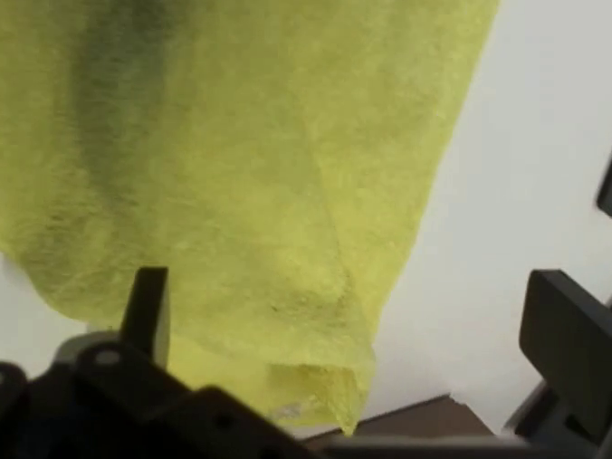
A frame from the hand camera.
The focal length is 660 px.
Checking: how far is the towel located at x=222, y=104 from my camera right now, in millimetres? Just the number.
254
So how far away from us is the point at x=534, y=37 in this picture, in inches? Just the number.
12.8
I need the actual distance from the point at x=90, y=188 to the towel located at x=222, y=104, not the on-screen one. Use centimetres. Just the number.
6.0
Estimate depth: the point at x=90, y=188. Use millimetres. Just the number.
244
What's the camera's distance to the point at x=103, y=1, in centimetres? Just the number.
20.7
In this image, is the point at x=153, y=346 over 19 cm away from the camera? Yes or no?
No.
